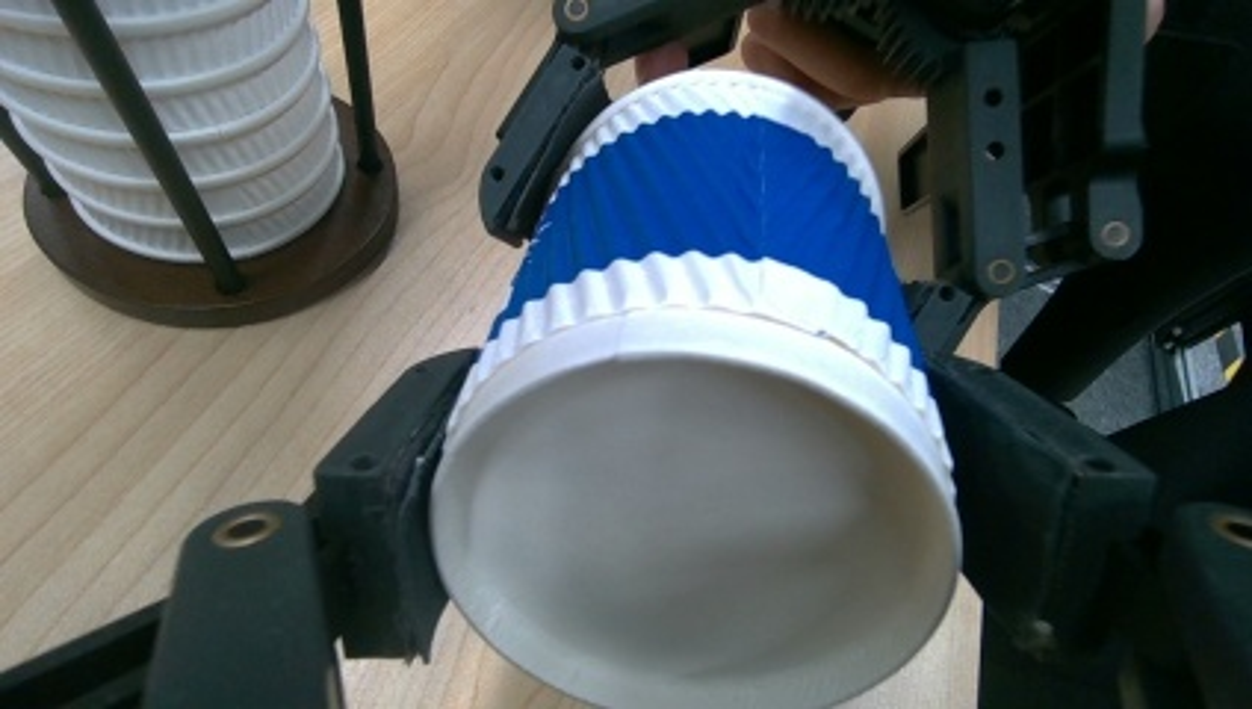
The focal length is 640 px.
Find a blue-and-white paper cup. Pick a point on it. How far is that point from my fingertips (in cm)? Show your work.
Where the fingertips would meet: pixel (681, 397), depth: about 11.4 cm
Blue-and-white paper cup: pixel (692, 524), depth: about 6.9 cm
Forward = object depth - fingertip depth = 6.9 - 11.4 = -4.5 cm
Right of the fingertips: about -0.3 cm
Down from the fingertips: about 1.1 cm
Total distance = sqrt(forward^2 + right^2 + down^2) = sqrt((-4.5)^2 + (-0.3)^2 + 1.1^2) = 4.6 cm
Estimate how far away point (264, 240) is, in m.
0.194
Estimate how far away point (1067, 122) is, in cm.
12.5
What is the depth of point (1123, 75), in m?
0.115
